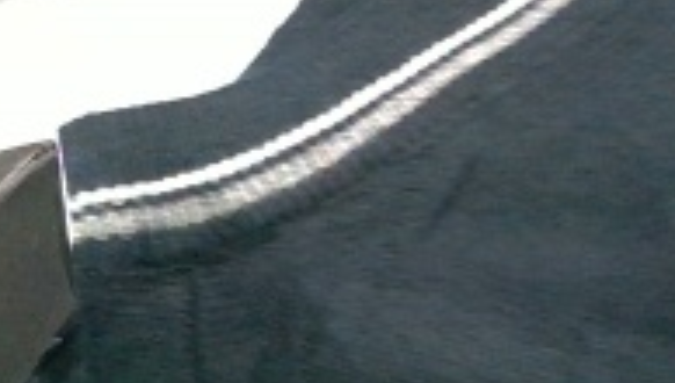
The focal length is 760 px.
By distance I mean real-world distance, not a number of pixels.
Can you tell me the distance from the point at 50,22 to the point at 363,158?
81 millimetres

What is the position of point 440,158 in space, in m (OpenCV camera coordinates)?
(0.016, -0.005, 0.120)

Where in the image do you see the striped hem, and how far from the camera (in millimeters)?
[342,134], 118 millimeters

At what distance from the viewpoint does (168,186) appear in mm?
114

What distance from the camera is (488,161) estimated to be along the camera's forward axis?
0.120 m

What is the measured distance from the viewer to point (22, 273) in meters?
0.081

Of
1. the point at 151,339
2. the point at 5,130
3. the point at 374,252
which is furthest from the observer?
the point at 5,130

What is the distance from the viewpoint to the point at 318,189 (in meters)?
0.116

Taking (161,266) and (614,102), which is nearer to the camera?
(161,266)

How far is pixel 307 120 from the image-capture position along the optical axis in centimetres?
11.9

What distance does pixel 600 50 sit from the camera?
12.9 cm

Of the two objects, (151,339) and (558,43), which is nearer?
(151,339)

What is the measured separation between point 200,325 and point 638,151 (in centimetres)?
7.5

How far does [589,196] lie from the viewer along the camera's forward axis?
119 mm

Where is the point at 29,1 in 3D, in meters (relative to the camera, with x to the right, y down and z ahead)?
(-0.066, -0.041, 0.160)

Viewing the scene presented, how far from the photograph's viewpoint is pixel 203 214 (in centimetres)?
11.3

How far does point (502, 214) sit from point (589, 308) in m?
0.019

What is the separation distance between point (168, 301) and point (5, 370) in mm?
22
